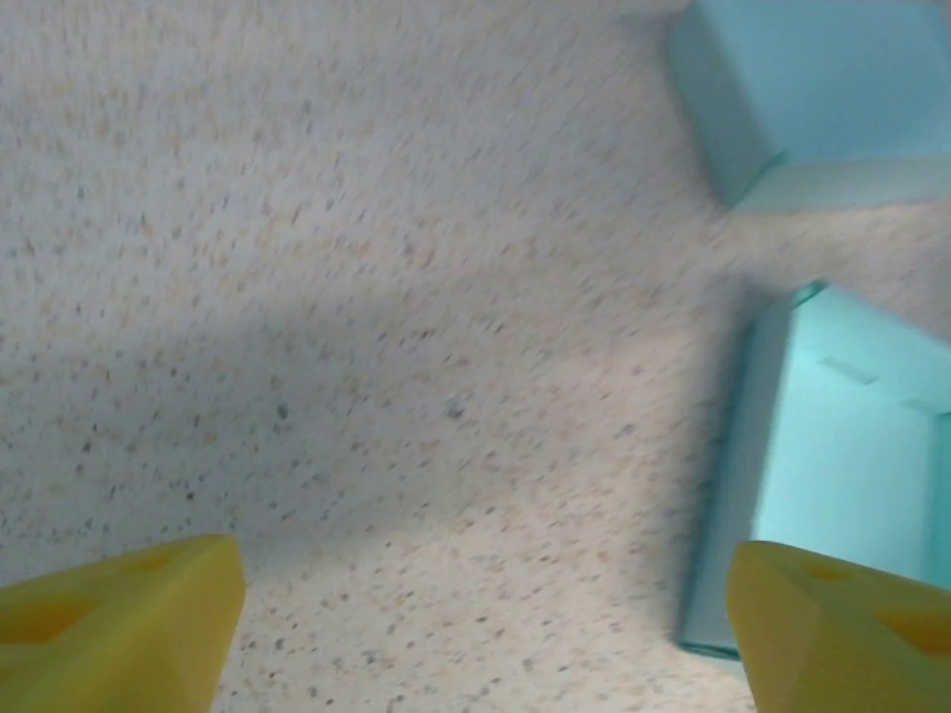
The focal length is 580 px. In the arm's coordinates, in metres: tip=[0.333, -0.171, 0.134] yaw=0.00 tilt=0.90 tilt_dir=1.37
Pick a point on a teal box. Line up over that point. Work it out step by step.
Teal box: pixel (818, 100)
Going straight down, the gripper lands at: (404, 586)
Error right in the image ~ 0.179 m
Error up in the image ~ 0.215 m
Image right, in the arm's axes = (cos(yaw), sin(yaw)) = (cos(0.00), sin(0.00)) = (1.000, 0.000)
Image up, in the arm's axes = (-sin(yaw), cos(yaw)) = (0.000, 1.000)
Move = error right * image right + error up * image up = 0.179 * (1.000, 0.000) + 0.215 * (0.000, 1.000) = (0.179, 0.215) m
Target = tip + move = (0.333, -0.171) + (0.179, 0.215) = (0.512, 0.044) m
Distance to move = sqrt(0.179**2 + 0.215**2) = 0.280 m
Lined up before the move (within 0.02 m)? 0.280 >= 0.02, so no
